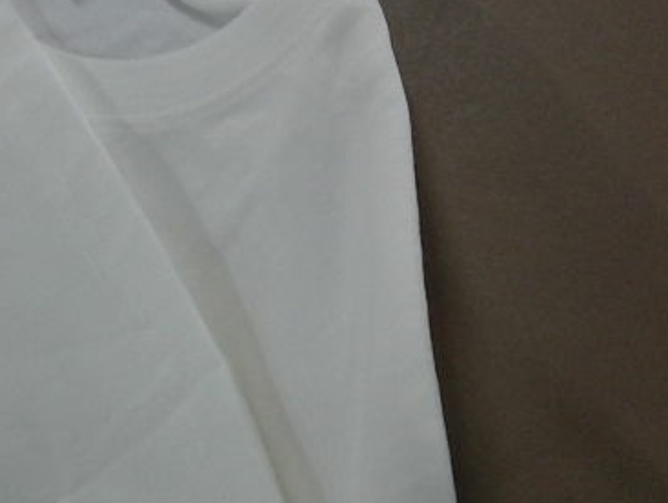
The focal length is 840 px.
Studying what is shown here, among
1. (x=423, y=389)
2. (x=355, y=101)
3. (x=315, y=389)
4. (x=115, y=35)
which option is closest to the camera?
(x=423, y=389)

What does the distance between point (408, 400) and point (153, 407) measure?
75mm

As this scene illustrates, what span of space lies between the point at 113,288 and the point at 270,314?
48mm

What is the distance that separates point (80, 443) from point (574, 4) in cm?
18.5

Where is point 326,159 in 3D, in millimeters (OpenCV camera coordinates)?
(-2, -26, 237)

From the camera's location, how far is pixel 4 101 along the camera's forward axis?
0.881ft

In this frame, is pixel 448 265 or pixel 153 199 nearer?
pixel 448 265

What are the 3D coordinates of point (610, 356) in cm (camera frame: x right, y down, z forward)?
(6.9, 2.6, 21.2)

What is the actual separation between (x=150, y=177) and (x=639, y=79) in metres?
0.142

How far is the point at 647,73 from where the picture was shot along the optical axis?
9.16 inches

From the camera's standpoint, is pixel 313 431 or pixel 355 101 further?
pixel 355 101

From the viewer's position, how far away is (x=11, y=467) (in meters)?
0.230

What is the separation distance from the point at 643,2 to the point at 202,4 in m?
0.131

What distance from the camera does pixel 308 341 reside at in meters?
0.220

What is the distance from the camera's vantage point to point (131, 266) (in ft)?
0.792

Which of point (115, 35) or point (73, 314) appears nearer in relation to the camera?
point (73, 314)

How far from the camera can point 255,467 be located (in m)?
0.214

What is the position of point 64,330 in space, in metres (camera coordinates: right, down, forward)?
(-0.077, 0.023, 0.239)

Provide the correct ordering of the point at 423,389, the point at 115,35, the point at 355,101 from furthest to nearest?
the point at 115,35 > the point at 355,101 > the point at 423,389

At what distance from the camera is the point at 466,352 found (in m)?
0.219

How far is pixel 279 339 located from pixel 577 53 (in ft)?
0.379

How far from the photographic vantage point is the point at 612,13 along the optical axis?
0.240 metres

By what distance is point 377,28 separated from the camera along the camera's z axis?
0.249m
